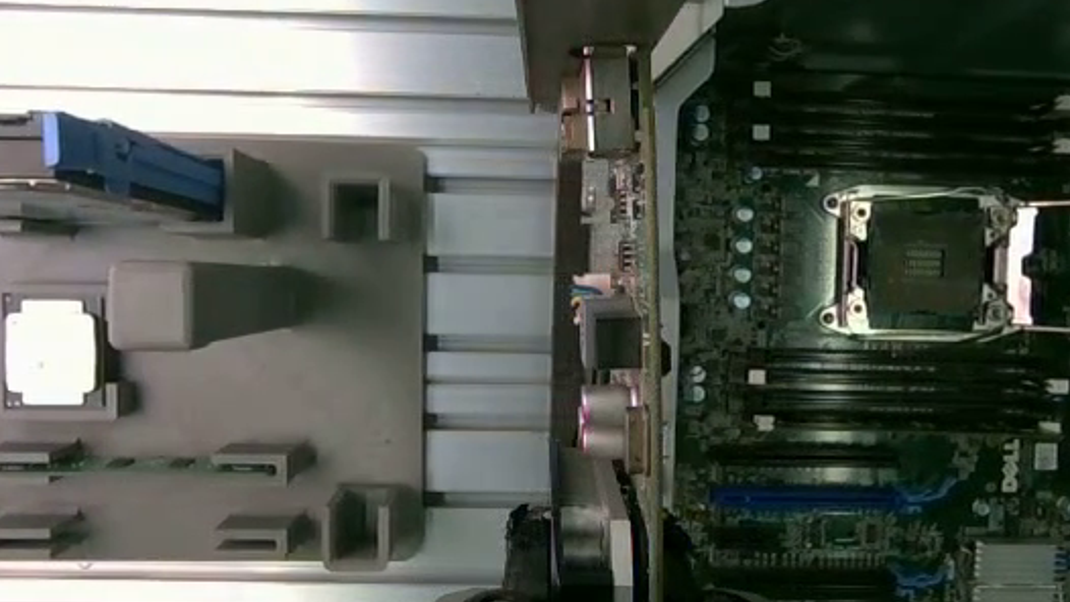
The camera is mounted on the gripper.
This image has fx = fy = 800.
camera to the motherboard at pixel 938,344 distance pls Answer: 39.2 centimetres
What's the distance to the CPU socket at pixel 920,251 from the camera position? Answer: 38.9 centimetres
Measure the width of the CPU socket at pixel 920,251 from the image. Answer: 8.2 centimetres
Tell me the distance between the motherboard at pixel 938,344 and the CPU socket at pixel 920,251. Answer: 4.7 centimetres
